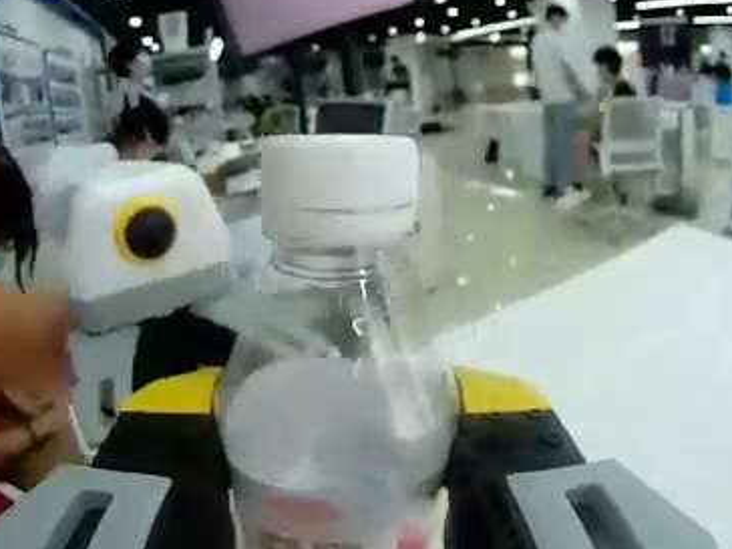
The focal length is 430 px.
What distance is there between point (65, 127) and the bottle located at (336, 469)? No need to be exact.
Answer:
approx. 157 in
Need depth of point (320, 129) from the camera. No need to be exact.
Answer:
approx. 35 in
How far is the bottle located at (336, 469) from me, looking through this camera? No need to be exact.
Answer:
approx. 3 in
Tell me if point (401, 405) is beyond 1 in from the camera. Yes or no?
Answer:
yes
How far back from the lens is point (620, 123)? No need to be exact.
Answer:
approx. 96 in
Estimate depth: point (367, 495). No need to be exact.
Answer:
approx. 3 in
How distant is point (620, 123) from point (401, 405)? No need to be exact.
Answer:
approx. 122 in
What distance separates point (547, 256) from the camera? No need to be exact.
Answer:
approx. 105 in
